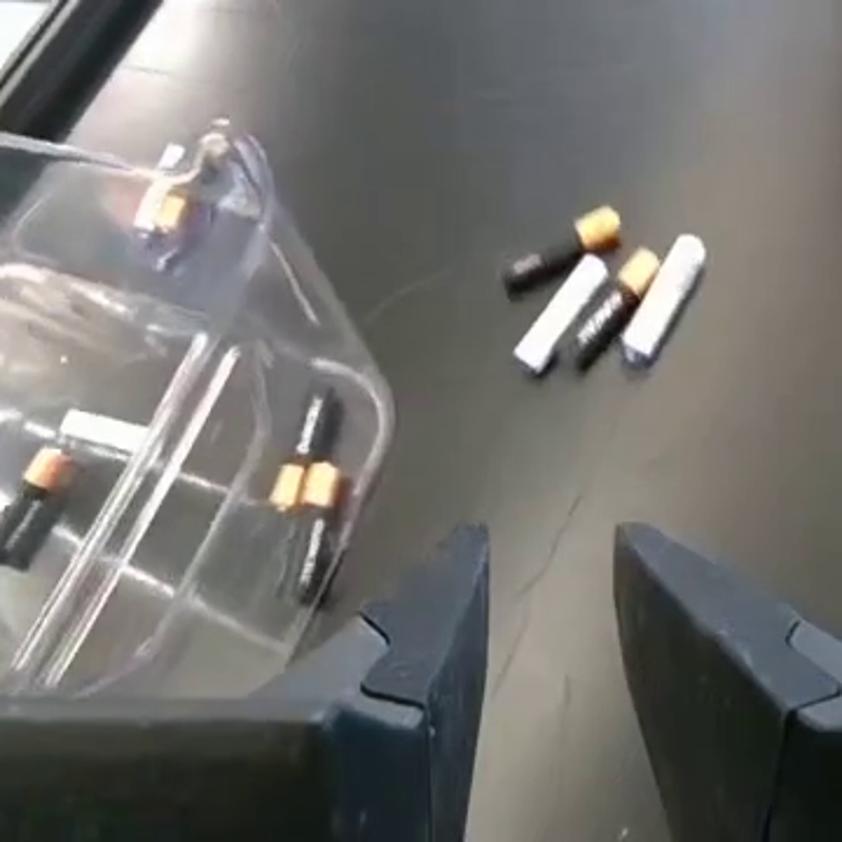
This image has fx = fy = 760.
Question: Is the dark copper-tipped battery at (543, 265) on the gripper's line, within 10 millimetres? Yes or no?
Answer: no

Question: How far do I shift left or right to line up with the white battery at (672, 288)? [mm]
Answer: About 51 millimetres right, I think.

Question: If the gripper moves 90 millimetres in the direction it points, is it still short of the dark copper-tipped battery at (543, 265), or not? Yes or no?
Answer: yes

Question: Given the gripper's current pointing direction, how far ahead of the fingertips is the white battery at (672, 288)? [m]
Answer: Around 0.148 metres to go.

